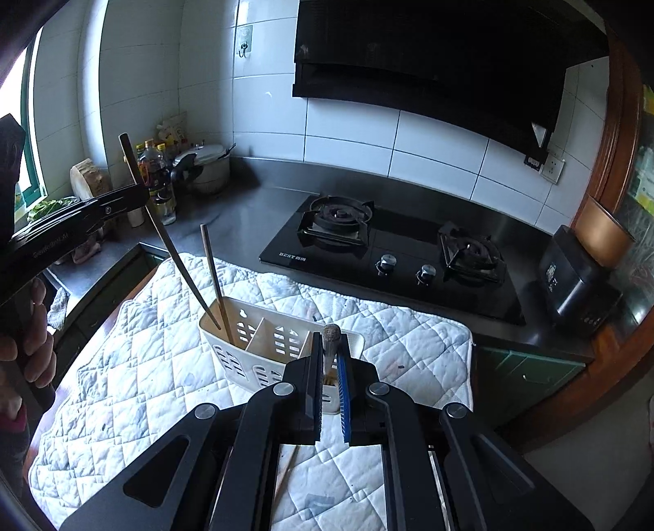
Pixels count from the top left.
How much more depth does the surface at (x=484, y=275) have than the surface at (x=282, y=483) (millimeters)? 379
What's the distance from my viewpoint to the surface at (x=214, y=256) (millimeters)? 624
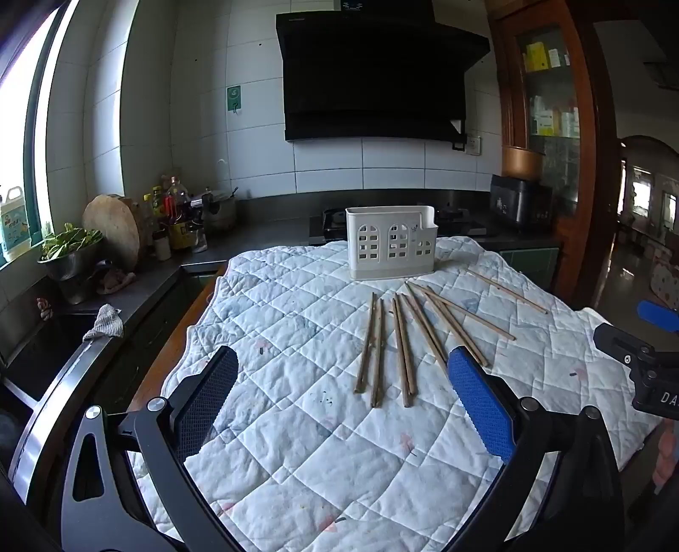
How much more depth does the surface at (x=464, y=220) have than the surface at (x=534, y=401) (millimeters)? 970
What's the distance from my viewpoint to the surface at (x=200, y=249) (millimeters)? 866
